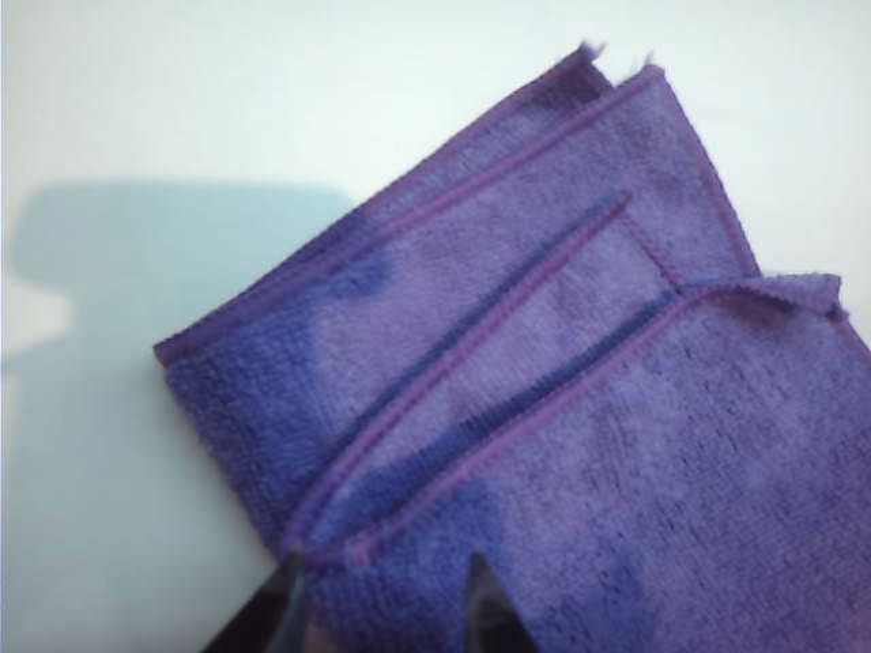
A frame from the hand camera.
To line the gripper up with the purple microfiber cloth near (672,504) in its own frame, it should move 6.5 centimeters to the right and 3.4 centimeters down.
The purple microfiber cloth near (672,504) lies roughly 8.8 centimeters from the fingertips.
